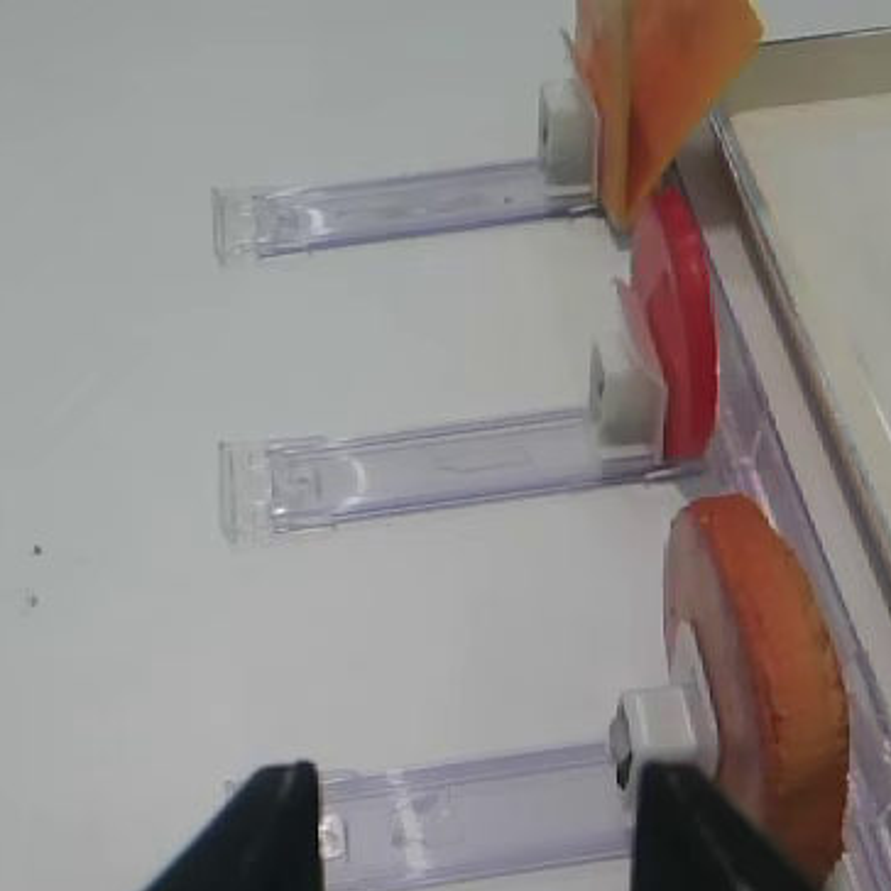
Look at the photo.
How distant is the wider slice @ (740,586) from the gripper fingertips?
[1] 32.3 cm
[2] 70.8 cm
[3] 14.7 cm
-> 3
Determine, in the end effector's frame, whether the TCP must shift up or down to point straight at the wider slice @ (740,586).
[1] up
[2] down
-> 2
